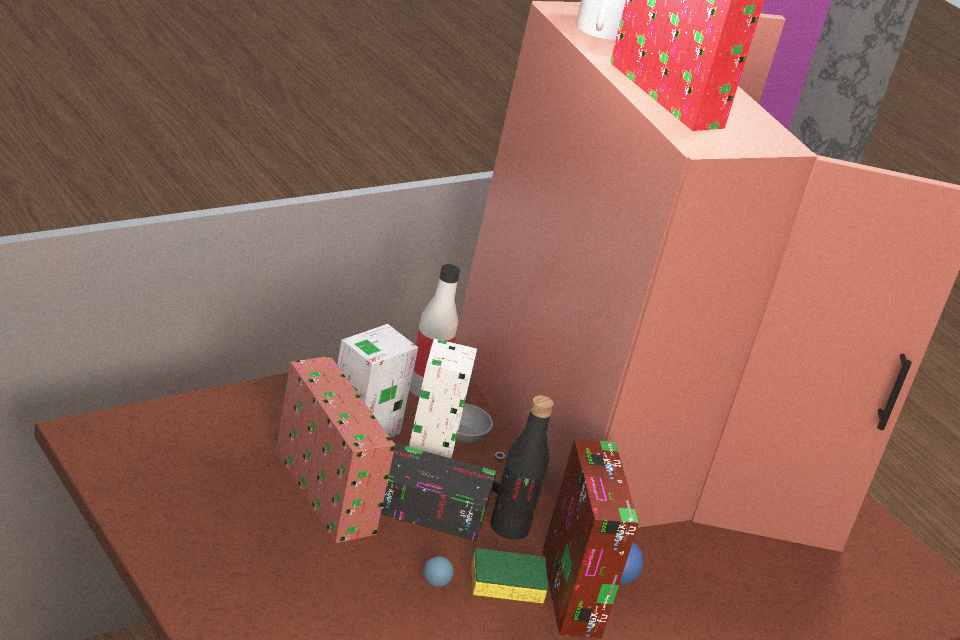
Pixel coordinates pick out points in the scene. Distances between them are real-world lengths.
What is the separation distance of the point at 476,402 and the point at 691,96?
0.725m

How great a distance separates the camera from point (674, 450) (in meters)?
2.375

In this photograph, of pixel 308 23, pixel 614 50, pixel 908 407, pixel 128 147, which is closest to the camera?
pixel 614 50

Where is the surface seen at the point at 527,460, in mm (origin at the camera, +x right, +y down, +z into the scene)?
(68, 200, 2287)

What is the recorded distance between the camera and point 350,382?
2.424m

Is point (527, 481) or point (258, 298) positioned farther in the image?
point (258, 298)

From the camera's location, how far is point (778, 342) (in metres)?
2.296

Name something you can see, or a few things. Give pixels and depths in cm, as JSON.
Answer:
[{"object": "box", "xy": [589, 538], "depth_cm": 211.6}, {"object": "mug", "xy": [600, 17], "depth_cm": 229.8}]

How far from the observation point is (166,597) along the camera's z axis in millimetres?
2123

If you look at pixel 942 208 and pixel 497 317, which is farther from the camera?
pixel 497 317

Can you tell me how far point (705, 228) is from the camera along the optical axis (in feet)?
7.026

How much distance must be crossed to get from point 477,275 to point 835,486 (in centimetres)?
66.9

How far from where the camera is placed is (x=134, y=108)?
4.769 m

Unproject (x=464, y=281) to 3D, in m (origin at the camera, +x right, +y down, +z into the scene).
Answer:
(-0.029, -0.072, 3.005)

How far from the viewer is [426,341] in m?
2.563

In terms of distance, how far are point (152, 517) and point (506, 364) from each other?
631 mm

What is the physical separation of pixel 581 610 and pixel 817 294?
55.0 centimetres

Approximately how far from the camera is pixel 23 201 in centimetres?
420.9
